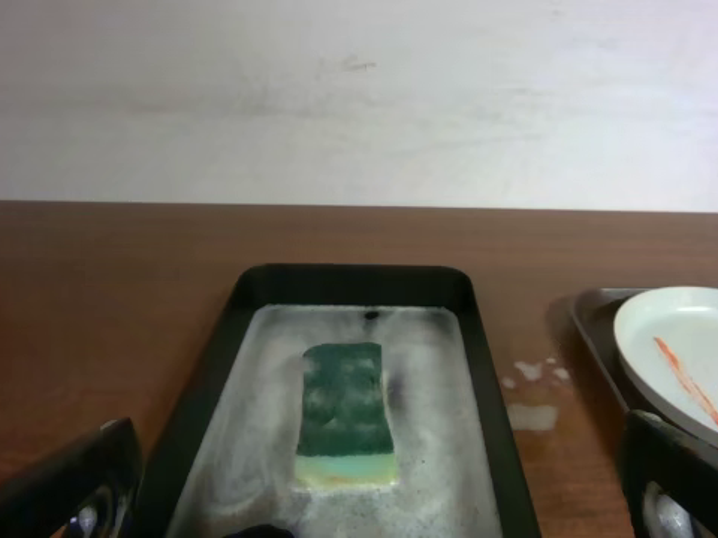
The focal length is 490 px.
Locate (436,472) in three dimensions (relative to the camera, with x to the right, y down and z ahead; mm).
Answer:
(45, 118, 278)

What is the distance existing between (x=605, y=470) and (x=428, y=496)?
0.111 m

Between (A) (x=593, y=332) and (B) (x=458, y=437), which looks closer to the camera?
(B) (x=458, y=437)

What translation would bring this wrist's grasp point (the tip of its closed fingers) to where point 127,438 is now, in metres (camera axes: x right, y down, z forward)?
(-0.049, 0.000, 0.002)

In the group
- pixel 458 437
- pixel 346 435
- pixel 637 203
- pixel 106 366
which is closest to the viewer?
pixel 346 435

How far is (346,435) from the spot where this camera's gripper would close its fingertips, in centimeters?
18.2

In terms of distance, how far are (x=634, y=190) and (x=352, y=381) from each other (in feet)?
1.597

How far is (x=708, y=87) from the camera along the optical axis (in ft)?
1.724

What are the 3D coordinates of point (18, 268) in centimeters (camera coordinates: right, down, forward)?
(-34.2, -0.1, 50.2)

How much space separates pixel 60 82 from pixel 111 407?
16.93 inches

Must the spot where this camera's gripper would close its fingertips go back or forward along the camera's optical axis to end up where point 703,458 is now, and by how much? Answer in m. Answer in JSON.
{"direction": "back", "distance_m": 0.022}

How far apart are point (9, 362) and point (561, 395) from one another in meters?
0.411

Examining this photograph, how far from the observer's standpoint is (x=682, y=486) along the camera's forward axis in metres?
0.074

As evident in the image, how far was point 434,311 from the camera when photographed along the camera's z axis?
0.417 meters

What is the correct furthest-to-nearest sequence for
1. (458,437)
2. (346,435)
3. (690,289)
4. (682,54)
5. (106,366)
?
(682,54)
(690,289)
(106,366)
(458,437)
(346,435)

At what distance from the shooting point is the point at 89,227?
58.1 cm

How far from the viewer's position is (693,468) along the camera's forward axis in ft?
0.238

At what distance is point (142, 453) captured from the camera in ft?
0.988

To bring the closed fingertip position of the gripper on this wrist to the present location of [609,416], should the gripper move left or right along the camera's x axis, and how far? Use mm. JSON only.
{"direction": "right", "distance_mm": 166}

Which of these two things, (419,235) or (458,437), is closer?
(458,437)

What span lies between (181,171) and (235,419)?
401mm

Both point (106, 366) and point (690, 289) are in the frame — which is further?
point (690, 289)

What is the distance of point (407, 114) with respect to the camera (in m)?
0.565

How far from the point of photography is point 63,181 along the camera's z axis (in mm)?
638

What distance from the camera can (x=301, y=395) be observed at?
13.15 inches

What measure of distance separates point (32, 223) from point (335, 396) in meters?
0.499

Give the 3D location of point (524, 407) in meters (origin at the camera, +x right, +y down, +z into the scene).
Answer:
(0.113, 0.095, 0.327)
